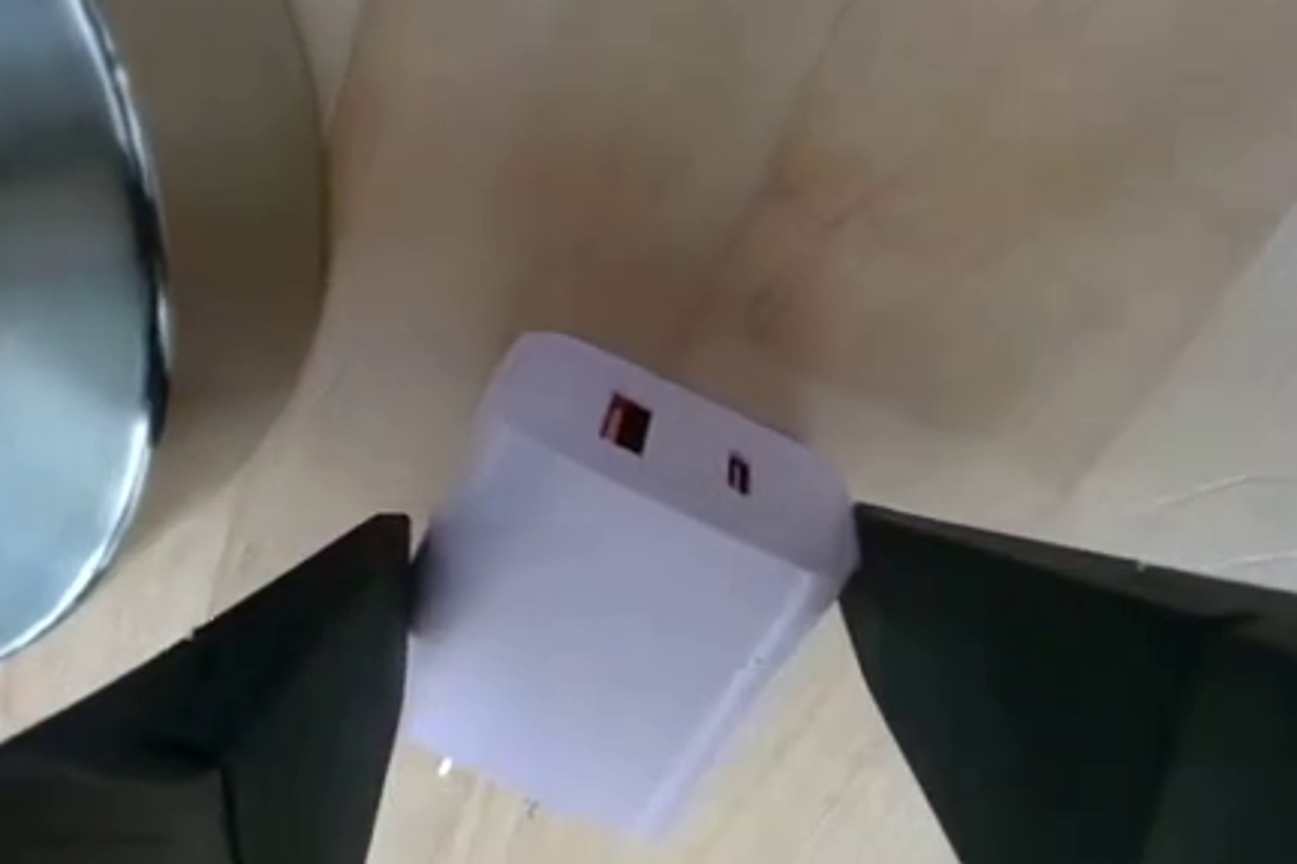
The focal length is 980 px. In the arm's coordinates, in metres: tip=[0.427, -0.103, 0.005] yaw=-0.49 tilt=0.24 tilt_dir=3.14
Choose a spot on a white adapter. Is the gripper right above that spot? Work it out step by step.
White adapter: at (642, 546)
Where the gripper would land: (641, 555)
Offset right in the image ≈ 0.001 m
Offset up in the image ≈ 0.009 m
Image right, in the arm's axes = (cos(yaw), sin(yaw)) = (cos(-0.49), sin(-0.49)) = (0.882, -0.471)
Image up, in the arm's axes = (-sin(yaw), cos(yaw)) = (0.471, 0.882)
Move = offset right × image right + offset up × image up = 0.001 × (0.882, -0.471) + 0.009 × (0.471, 0.882) = (0.005, 0.007) m
Goal = tip + move = (0.427, -0.103) + (0.005, 0.007) = (0.432, -0.096) m
Length of the move = √(0.005² + 0.007²) = 0.009 m
Lined up (within 0.02 m)? 0.009 < 0.02, so yes
